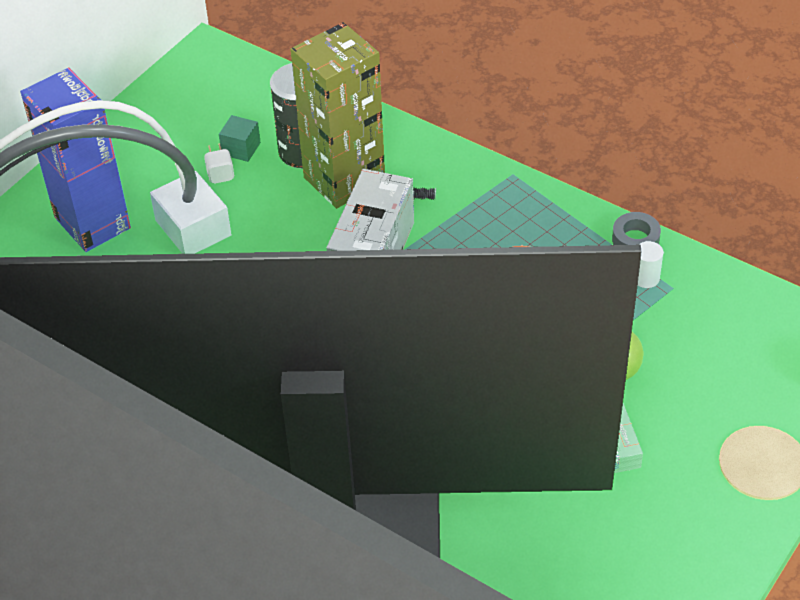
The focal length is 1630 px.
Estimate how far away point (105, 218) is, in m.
1.92
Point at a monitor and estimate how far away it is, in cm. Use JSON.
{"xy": [367, 360], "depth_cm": 143.3}
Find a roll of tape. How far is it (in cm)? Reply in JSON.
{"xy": [635, 224], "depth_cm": 191.8}
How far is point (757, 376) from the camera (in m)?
1.78
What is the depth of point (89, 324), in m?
1.40
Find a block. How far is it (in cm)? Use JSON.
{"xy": [240, 137], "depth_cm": 199.9}
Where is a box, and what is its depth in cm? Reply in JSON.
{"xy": [78, 163], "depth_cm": 183.3}
